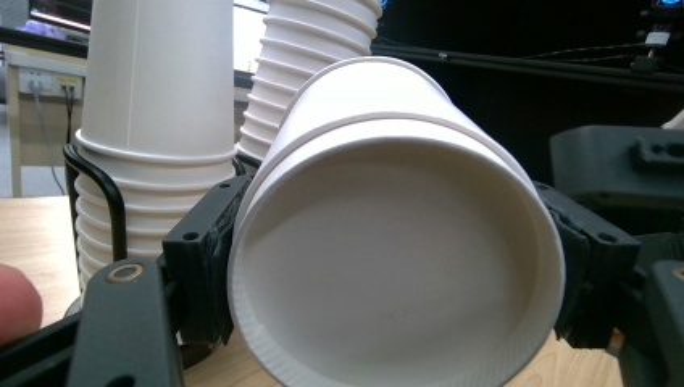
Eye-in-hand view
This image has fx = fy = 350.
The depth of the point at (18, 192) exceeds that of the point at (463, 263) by 1.21 metres.
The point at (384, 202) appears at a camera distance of 0.07 metres.
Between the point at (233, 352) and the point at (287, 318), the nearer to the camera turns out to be the point at (287, 318).
